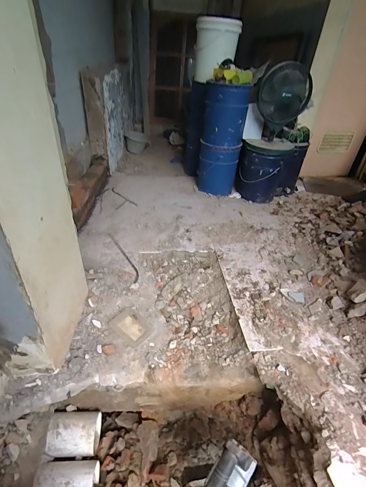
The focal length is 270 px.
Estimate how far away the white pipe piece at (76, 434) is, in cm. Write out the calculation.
Edges: (46, 434), (100, 433)
Actual size ≈ 20.3 cm
Size in pixels = √((100 − 46)² + (434 − 433)²) = 54 px
Distance = focal length × actual size ÷ size in pixels = 270 × 20.3 ÷ 54 = 101.5 cm
